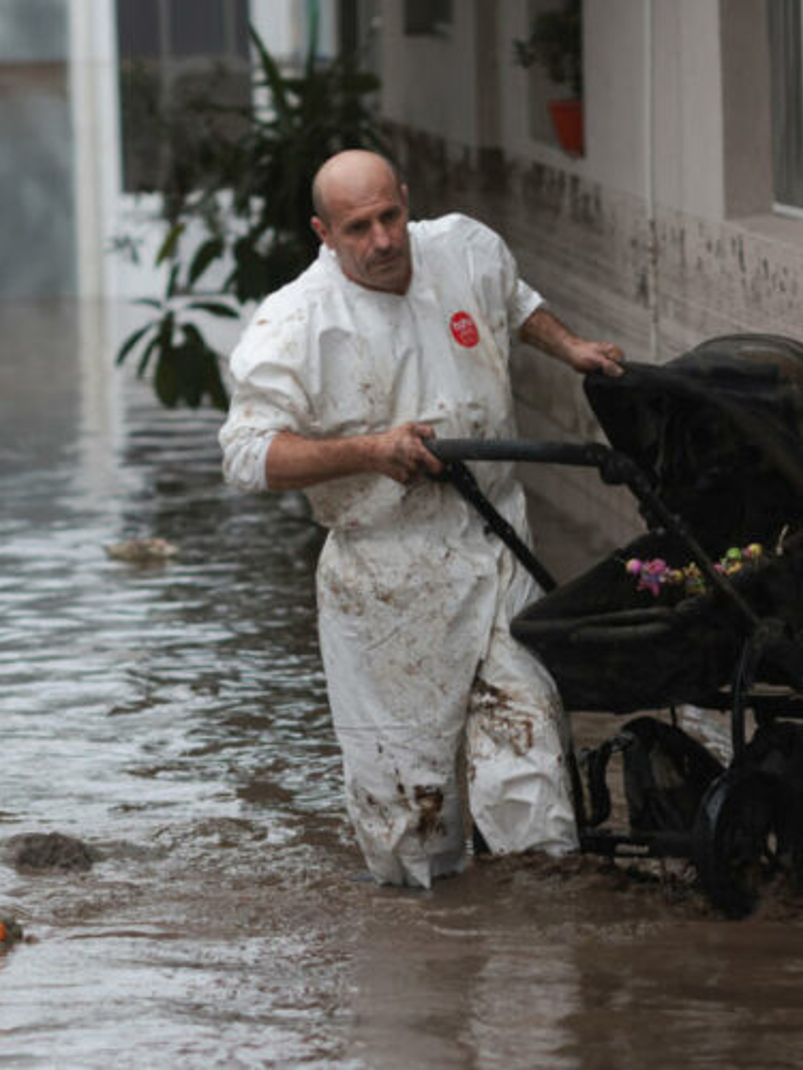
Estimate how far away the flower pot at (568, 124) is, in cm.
2345.4
